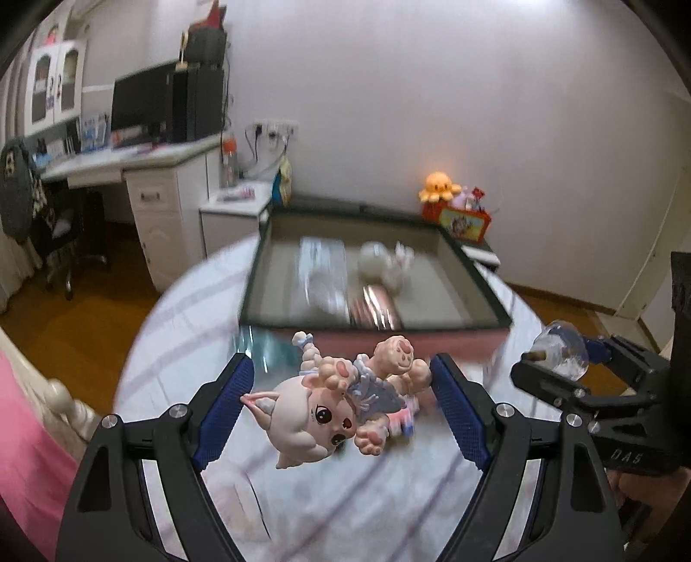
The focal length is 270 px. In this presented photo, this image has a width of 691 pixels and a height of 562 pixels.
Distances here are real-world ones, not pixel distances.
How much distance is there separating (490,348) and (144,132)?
1.823 metres

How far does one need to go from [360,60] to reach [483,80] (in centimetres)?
64.1

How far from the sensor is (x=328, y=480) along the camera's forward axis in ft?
0.521

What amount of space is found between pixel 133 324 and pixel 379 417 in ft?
4.517

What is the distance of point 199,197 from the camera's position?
104.5cm

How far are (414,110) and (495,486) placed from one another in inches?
55.95

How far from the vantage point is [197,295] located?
286 mm

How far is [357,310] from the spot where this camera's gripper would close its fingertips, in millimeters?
135

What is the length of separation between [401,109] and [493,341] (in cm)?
125.2

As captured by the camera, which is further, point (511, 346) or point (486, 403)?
point (511, 346)

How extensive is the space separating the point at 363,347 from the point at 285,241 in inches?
9.05

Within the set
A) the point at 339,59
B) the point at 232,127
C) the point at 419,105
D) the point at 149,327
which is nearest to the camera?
the point at 149,327

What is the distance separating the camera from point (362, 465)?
0.172 m

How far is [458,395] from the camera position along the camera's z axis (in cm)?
7.8

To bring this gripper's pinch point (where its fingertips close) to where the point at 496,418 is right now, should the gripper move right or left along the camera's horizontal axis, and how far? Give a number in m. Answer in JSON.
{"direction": "right", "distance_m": 0.046}

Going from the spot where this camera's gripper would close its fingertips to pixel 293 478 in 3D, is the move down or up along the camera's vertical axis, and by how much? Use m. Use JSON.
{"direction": "down", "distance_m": 0.108}

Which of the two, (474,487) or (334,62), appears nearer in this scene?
(474,487)

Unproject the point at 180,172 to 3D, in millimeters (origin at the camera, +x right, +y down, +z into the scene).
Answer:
(-627, -440, 846)

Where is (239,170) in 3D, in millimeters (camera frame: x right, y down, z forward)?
(-553, -633, 1305)

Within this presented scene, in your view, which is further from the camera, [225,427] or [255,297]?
[255,297]

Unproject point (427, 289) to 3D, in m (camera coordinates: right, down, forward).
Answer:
(0.123, 0.007, 0.359)

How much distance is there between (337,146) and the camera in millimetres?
1231

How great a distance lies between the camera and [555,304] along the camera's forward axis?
1688 millimetres

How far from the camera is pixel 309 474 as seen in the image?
0.160 m

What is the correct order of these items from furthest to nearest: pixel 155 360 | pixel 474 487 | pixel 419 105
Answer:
pixel 419 105 > pixel 155 360 > pixel 474 487

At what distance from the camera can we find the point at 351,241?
41.8cm

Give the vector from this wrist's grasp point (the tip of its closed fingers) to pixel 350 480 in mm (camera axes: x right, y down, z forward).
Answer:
(8, 112, 31)
